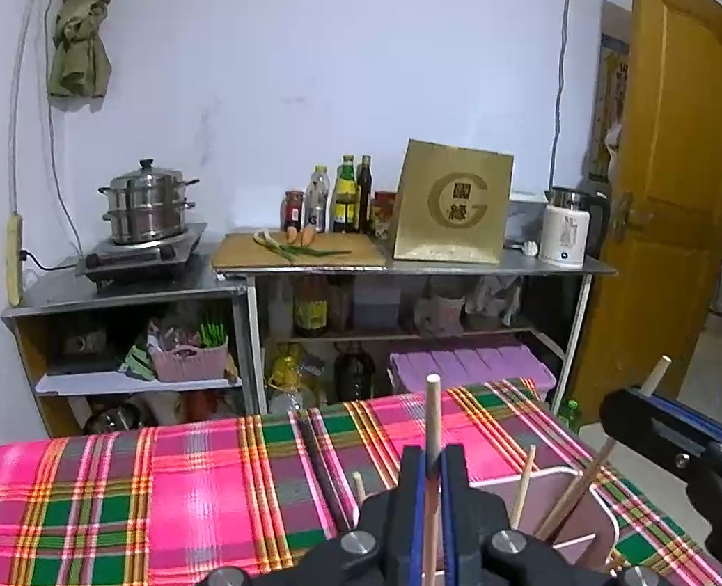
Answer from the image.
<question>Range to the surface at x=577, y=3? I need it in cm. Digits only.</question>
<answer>129.9</answer>
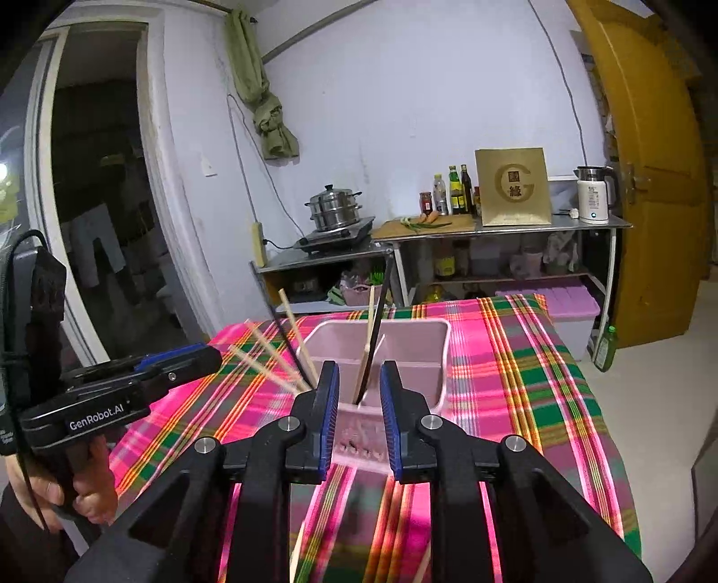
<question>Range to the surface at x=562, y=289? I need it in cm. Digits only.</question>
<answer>113.5</answer>
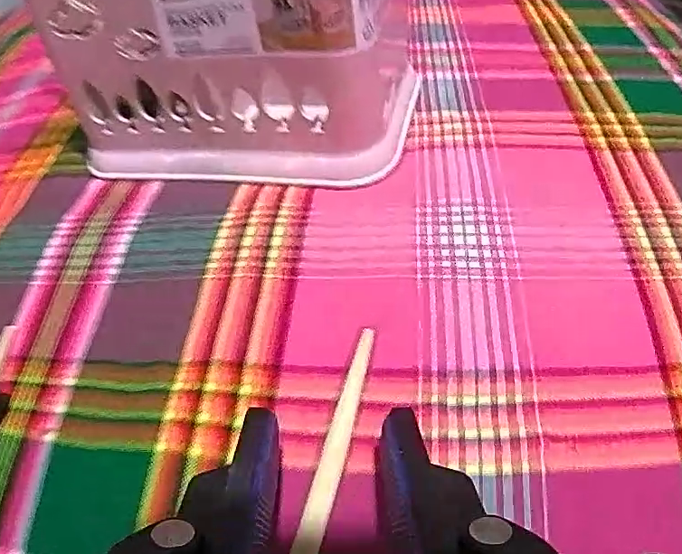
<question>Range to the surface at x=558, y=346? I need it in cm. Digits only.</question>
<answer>15.0</answer>
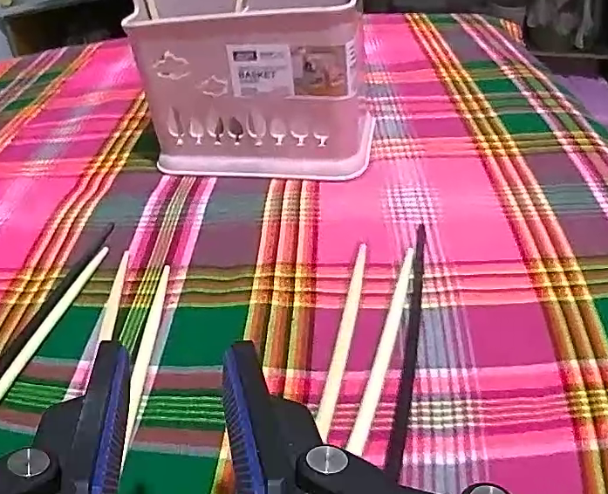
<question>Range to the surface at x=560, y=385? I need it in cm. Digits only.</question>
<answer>20.6</answer>
